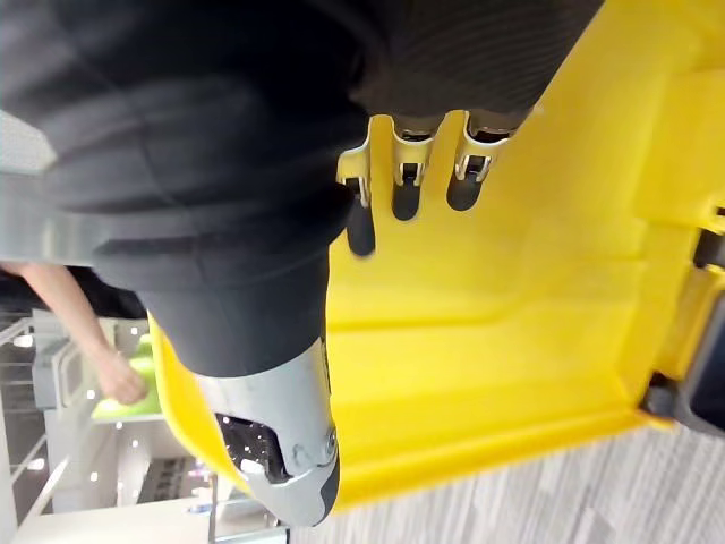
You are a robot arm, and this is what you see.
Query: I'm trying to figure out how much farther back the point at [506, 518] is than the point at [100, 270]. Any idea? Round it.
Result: Something like 0.71 m.
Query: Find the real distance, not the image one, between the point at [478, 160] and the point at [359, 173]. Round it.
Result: 0.05 m or so.
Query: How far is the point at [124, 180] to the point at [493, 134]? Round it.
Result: Around 0.12 m.
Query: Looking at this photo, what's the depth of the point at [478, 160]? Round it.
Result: The depth is 0.14 m.
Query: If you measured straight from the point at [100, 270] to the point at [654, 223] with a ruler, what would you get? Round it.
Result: Roughly 0.32 m in a straight line.
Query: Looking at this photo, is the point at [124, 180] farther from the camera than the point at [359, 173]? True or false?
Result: false
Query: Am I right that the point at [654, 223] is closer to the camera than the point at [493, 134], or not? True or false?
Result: false
